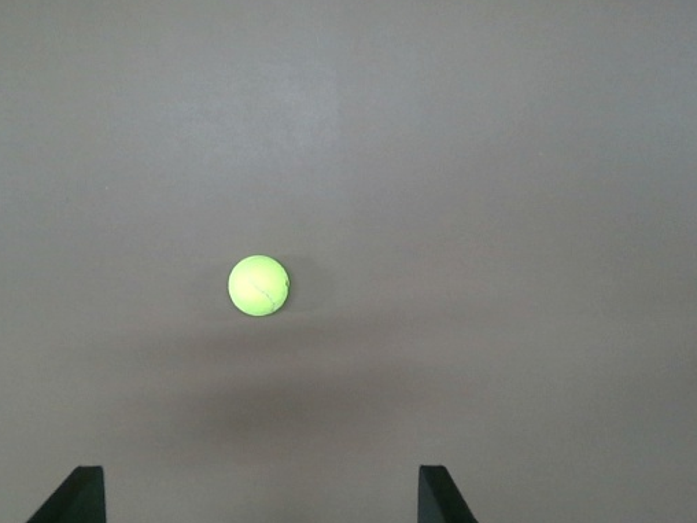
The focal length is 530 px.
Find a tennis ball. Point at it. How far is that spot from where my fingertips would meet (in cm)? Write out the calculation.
Where the fingertips would meet: at (263, 474), depth: about 16.4 cm
Tennis ball: at (257, 280), depth: about 55.5 cm
Ahead = object depth - fingertip depth = 55.5 - 16.4 = 39.1 cm
Right of the fingertips: about -3.0 cm
Down from the fingertips: about -5.5 cm
Distance = sqrt(ahead^2 + right^2 + down^2) = sqrt(39.1^2 + (-3.0)^2 + (-5.5)^2) = 39.6 cm
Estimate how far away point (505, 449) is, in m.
0.641
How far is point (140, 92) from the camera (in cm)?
57.3
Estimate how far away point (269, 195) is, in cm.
59.2
